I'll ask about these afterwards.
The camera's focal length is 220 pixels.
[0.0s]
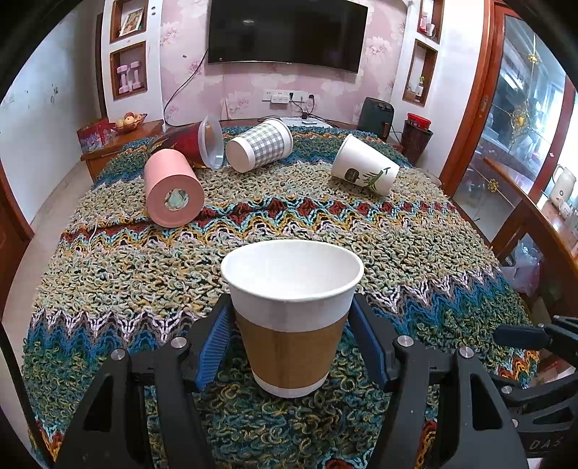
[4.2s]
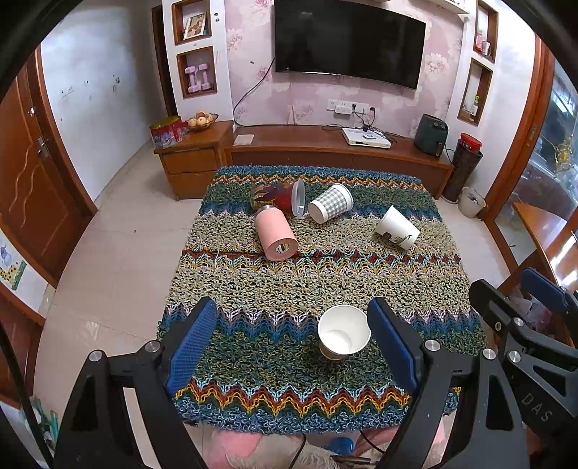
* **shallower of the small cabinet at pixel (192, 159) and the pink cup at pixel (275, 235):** The pink cup
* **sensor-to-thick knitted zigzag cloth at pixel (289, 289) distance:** 400 mm
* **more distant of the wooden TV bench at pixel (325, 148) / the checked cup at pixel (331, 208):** The wooden TV bench
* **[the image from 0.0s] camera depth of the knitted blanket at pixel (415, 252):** 238 mm
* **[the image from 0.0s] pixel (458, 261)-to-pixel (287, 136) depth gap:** 86 mm
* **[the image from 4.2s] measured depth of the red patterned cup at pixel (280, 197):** 471 mm
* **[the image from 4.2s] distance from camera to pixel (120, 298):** 1037 mm
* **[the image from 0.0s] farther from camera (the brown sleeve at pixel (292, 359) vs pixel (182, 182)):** Pixel (182, 182)
